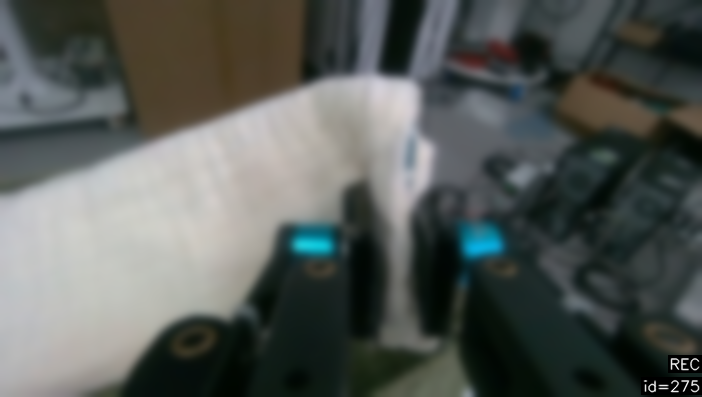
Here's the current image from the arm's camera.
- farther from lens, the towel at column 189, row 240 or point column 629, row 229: point column 629, row 229
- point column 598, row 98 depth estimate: 199 cm
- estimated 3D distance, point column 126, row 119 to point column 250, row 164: 187 cm
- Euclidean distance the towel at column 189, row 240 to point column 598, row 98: 242 cm
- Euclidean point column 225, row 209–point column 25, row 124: 191 cm
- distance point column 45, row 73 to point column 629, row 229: 260 cm
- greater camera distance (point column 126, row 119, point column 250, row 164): point column 126, row 119
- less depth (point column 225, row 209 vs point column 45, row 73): point column 225, row 209
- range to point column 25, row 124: 151 cm
